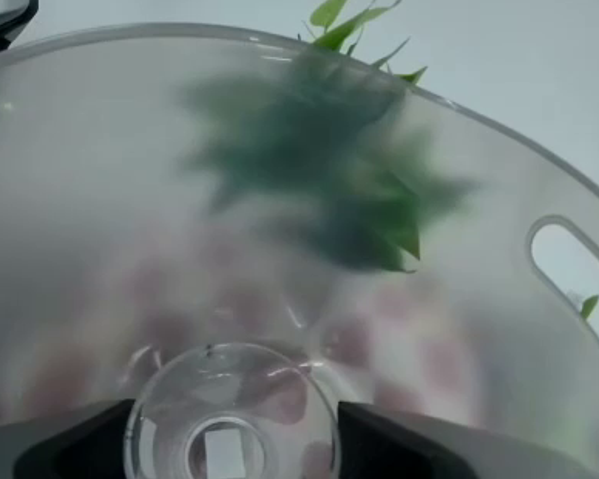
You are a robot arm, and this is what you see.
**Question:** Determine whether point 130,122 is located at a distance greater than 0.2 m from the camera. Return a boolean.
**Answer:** false

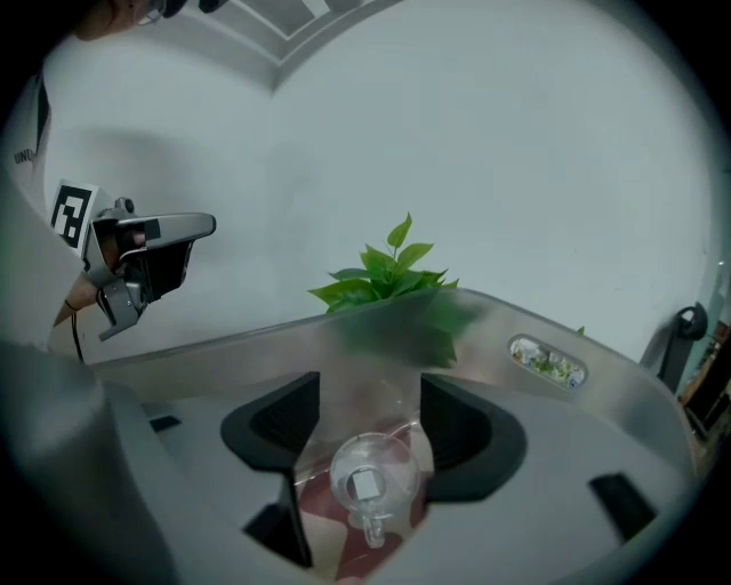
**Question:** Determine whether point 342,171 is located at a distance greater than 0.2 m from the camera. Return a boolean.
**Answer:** true

